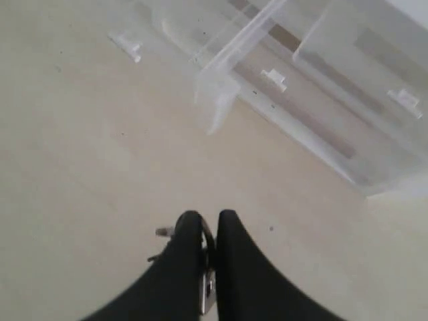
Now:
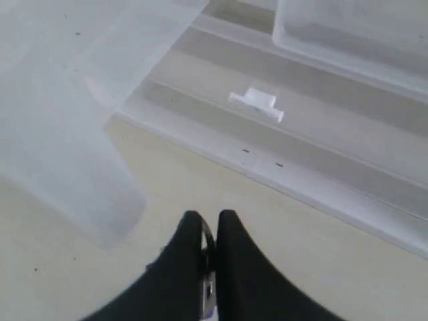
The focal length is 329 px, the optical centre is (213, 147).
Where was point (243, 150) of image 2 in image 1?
[253, 91]
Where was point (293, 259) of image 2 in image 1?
[266, 162]
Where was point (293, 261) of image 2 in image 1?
[265, 163]
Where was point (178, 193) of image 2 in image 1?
[208, 110]
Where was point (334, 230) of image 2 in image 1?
[292, 152]
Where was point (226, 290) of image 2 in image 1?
on the gripper
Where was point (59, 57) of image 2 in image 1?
out of view
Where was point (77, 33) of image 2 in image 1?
out of view
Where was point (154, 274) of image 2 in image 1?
on the gripper
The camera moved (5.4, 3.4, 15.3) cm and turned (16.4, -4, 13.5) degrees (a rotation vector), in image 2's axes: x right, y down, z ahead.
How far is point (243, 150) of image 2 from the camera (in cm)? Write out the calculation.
In image 1: (253, 91)
Lens distortion: small
Without the rotation = (253, 91) rotated by (-16.4, 4, -13.5) degrees = (273, 174)
Parallax in x = 273 − 243 = 30 px
Pixels from centre = 273 − 213 = 60 px
Depth = (focal length × move right − pixels from centre × move ahead) / parallax = (329 × 5.4 − 60 × 15.3) / 30 = (1776.6 − 918) / 30 = 858.6 / 30 = 28.6 cm
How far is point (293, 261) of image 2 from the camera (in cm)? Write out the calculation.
In image 1: (265, 163)
Lens distortion: small
Without the rotation = (265, 163) rotated by (-16.4, 4, -13.5) degrees = (306, 245)
Parallax in y = 245 − 261 = -16 px
Pixels from centre = 245 − 147 = 98 px
Depth = (focal length × move down − pixels from centre × move ahead) / parallax = (329 × 3.4 − 98 × 15.3) / (-16) = (1118.6 − 1499.4) / (-16) = -380.8 / (-16) = 23.8 cm
